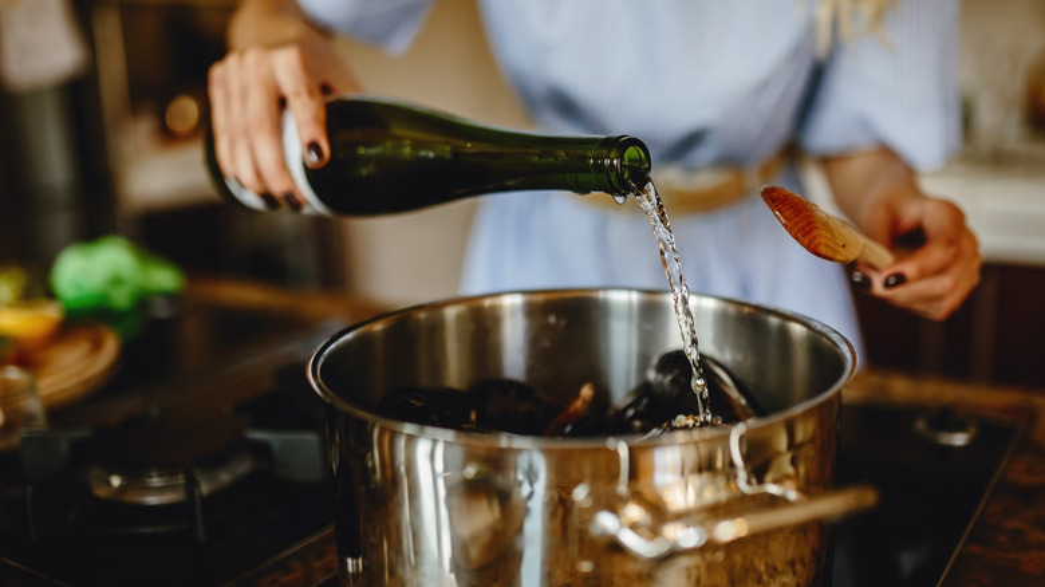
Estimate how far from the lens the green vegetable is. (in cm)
About 134.4 cm.
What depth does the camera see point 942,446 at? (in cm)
About 93.8 cm.
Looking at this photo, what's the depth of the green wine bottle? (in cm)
About 98.3 cm.
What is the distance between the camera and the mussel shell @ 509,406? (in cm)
About 79.8 cm.
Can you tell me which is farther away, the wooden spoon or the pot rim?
The wooden spoon.
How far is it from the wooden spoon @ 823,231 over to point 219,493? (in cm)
About 40.1 cm.
